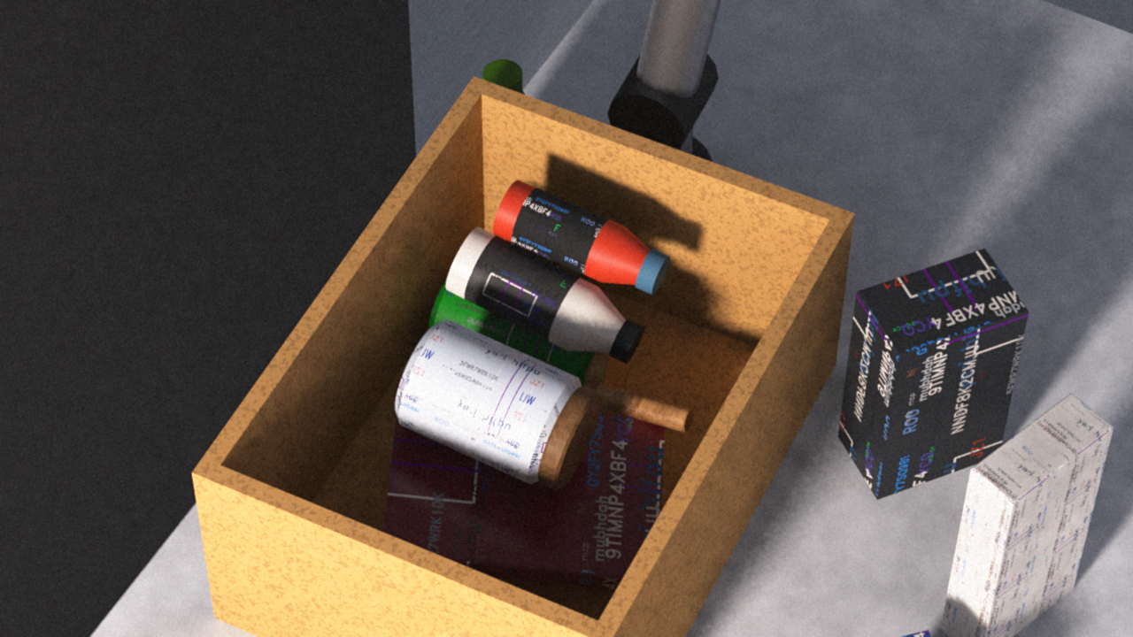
I'd like the distance from the camera to the bottle near (540, 297). (in m) No need to be exact. Tell me briefly. About 2.0 meters from the camera.
Give the depth of the box near (930, 372) relative to the camera. (in m) No need to be exact. Tell me briefly. Around 2.0 meters.
Please estimate how far the box near (930, 372) lies from the jar near (497, 405). (in m) No need to be exact. Tell me briefly. My estimate is 0.3 meters.
Need depth of the cylinder near (645, 408) from the camera. (in m) No need to be exact. Tell me briefly. Roughly 2.0 meters from the viewpoint.
